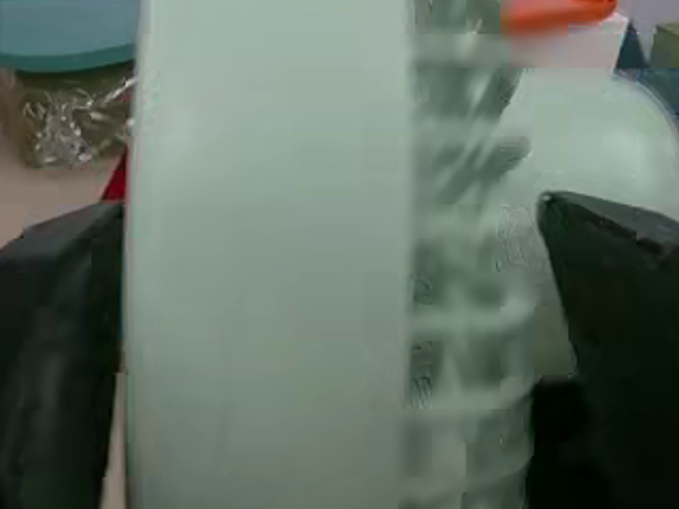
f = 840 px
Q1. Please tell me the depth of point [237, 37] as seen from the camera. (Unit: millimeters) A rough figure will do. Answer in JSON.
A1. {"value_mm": 71}

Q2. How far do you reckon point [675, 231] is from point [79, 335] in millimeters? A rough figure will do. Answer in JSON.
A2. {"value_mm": 60}

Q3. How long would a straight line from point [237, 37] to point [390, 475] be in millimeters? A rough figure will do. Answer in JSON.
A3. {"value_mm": 40}

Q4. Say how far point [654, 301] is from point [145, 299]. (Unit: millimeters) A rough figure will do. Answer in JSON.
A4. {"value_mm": 45}

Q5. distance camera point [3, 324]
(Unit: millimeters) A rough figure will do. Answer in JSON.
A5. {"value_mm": 72}

